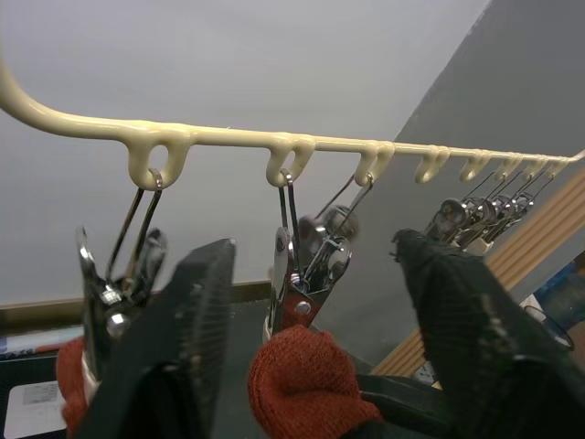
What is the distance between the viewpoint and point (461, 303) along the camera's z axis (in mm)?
71

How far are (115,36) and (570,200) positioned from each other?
0.667m

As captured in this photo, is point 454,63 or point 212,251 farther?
point 454,63

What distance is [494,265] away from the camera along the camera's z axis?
0.467 metres

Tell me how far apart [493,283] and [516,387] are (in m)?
0.019

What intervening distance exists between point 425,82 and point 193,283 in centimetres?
104.3

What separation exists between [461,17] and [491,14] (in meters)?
0.074

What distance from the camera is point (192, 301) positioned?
0.230ft

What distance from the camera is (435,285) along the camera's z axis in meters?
0.082

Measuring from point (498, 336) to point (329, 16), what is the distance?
76.0 cm

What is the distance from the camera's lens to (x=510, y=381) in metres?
0.061

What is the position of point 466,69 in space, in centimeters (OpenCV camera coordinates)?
(41.9, -35.3, 86.1)

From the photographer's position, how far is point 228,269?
0.304 ft

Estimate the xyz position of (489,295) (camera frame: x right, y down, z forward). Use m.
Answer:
(0.038, 0.015, 0.069)

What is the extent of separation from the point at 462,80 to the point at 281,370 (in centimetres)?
94.5

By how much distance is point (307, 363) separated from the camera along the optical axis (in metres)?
0.104

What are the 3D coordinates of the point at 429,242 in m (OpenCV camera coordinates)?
(0.036, 0.007, 0.094)

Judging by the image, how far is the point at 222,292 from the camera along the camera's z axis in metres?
0.084

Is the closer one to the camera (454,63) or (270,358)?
(270,358)

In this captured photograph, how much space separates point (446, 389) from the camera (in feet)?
0.252
